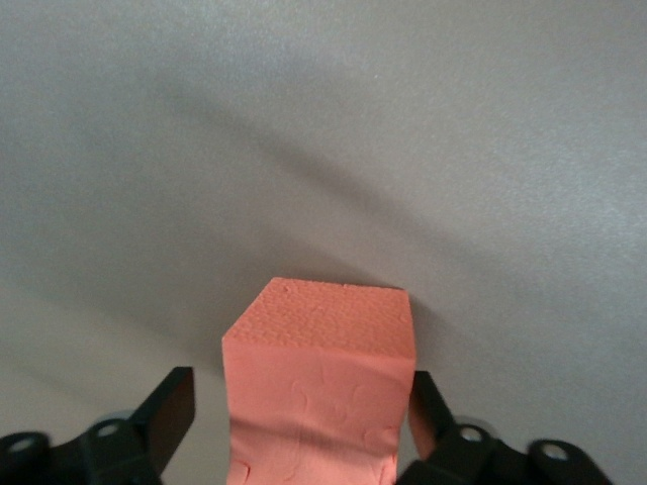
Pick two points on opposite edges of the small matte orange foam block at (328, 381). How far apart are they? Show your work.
Real size ≈ 5.7 cm
Opposite edges: (226, 381), (411, 381)
Size in the image = 411 - 226 = 185 px
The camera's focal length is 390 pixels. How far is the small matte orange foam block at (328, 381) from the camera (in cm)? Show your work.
Distance = focal length * real size / size in the image = 390 * 5.7 / 185 = 12.0 cm
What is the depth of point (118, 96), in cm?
16.3
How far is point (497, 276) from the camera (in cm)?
15.5
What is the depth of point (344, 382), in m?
0.116
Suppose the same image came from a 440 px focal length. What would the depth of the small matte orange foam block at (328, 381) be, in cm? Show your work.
Distance = focal length * real size / size in the image = 440 * 5.7 / 185 = 13.6 cm
